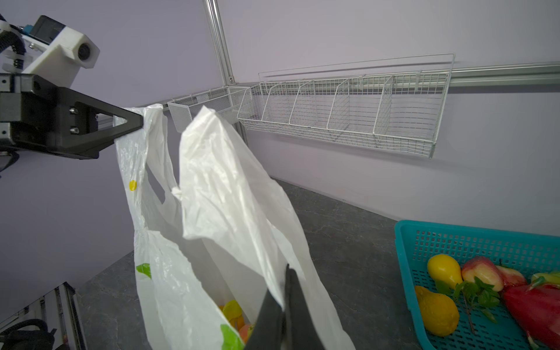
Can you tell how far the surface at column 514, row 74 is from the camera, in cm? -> 35.5
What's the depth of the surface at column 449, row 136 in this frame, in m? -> 0.479
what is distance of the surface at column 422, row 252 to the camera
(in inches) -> 18.6
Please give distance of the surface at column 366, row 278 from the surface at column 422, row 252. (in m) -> 0.146
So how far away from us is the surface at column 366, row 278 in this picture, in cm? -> 47.8
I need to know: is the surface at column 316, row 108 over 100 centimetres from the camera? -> no
